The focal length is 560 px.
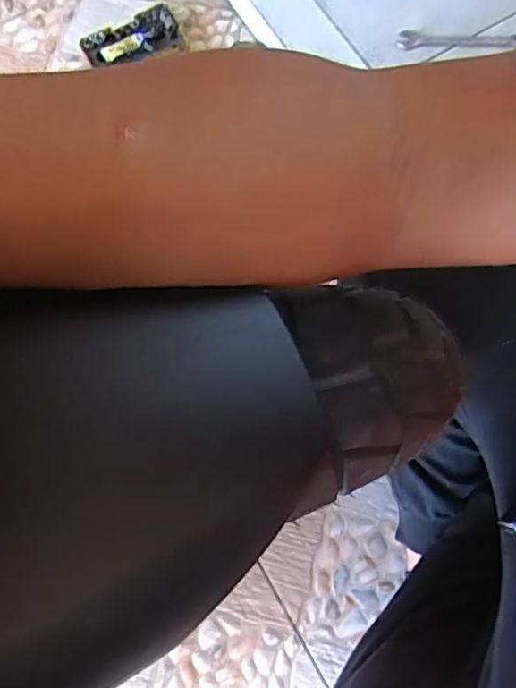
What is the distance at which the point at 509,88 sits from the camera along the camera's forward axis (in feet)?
0.677

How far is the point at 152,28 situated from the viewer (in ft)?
2.939

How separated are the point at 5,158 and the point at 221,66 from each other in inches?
3.50

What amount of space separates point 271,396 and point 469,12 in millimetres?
794

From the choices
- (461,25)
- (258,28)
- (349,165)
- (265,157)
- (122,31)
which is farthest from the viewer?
(258,28)

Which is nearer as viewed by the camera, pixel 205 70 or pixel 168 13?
pixel 205 70

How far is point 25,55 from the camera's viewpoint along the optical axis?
3.035 feet

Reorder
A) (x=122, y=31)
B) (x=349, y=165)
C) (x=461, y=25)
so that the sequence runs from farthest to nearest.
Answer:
(x=122, y=31) > (x=461, y=25) > (x=349, y=165)

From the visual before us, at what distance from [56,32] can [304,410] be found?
971 millimetres

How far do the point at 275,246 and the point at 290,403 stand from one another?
0.061m

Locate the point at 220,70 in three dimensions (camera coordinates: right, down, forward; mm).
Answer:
(-13, -99, 199)

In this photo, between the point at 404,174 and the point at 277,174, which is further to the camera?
the point at 404,174

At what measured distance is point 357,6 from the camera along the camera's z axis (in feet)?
2.623

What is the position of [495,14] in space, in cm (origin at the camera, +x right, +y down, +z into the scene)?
(33.3, -46.0, 76.4)

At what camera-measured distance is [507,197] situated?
21.1cm

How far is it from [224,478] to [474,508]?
1.431 ft

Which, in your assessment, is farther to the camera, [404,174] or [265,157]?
[404,174]

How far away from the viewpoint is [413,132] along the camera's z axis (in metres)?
0.214

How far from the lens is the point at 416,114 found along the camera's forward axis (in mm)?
214

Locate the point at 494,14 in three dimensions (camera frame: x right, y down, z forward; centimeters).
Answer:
(33.0, -46.0, 76.4)

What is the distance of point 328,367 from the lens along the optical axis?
22.9 cm

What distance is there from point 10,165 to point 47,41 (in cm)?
94.7

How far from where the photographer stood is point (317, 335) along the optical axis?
23.5 cm
